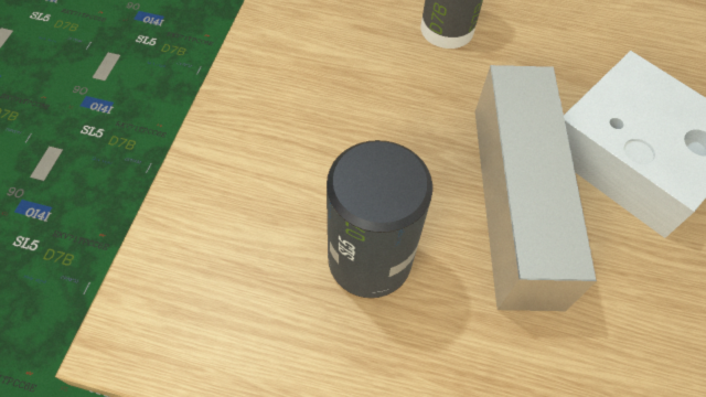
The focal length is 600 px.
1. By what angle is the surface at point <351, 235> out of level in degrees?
90
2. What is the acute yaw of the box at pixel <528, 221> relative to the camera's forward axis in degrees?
2
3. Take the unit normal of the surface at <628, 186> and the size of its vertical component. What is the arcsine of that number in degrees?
0
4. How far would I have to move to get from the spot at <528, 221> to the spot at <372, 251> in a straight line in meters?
0.12
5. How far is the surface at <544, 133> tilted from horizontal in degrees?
0
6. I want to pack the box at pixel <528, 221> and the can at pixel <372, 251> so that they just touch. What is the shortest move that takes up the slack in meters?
0.06
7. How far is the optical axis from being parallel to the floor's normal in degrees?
29
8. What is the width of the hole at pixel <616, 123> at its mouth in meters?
0.01
